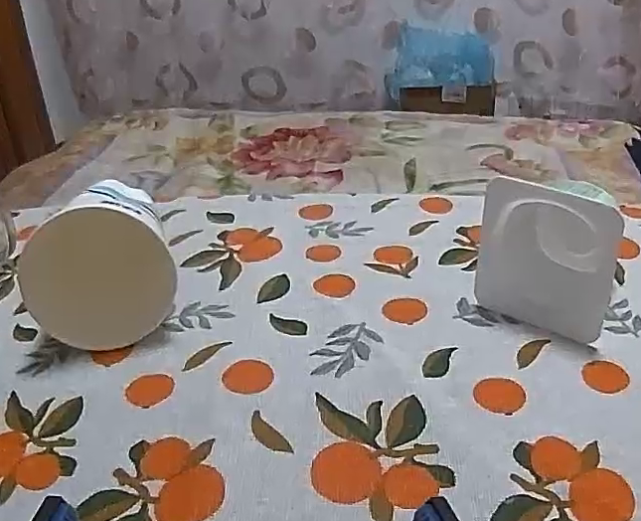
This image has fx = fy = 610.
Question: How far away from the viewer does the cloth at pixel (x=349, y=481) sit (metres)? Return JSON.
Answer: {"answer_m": 0.195}

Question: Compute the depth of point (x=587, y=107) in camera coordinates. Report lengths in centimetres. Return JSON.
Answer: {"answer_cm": 194.2}

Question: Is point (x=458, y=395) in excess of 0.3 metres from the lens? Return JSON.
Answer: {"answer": false}

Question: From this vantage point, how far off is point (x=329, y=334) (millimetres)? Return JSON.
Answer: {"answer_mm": 268}

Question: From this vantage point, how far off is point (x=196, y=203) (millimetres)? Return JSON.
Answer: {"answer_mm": 406}

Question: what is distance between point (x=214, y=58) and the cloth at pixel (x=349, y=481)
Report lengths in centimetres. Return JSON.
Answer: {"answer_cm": 213.7}

